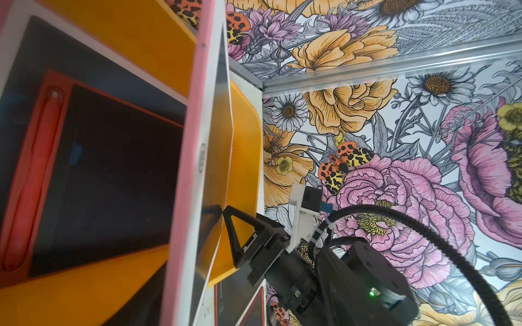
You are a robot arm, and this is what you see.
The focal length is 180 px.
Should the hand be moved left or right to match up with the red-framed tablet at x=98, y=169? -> left
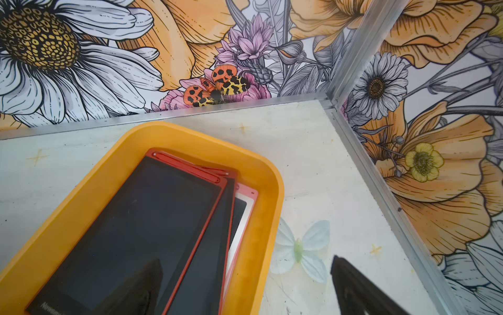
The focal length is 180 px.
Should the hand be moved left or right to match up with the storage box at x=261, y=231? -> right
